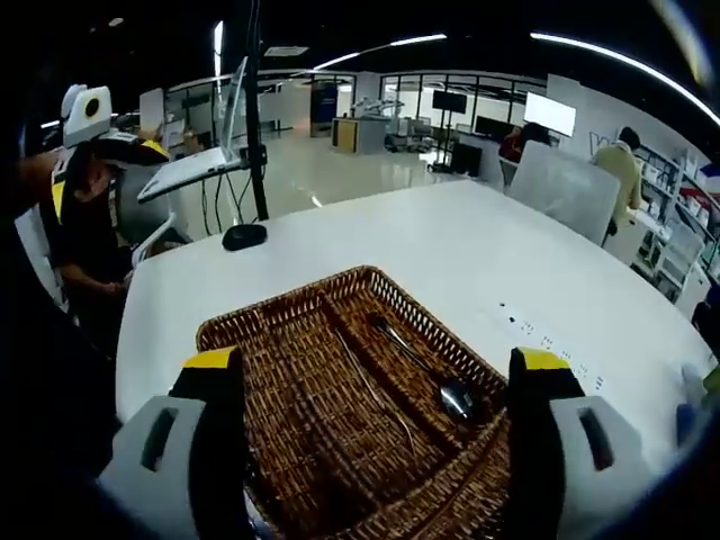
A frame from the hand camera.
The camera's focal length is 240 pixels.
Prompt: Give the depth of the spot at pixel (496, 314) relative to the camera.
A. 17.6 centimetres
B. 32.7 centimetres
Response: B

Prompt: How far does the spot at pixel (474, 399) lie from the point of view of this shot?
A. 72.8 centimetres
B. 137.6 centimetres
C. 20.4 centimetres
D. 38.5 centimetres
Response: C

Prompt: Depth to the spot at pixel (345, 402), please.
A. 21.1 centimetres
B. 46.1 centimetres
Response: A

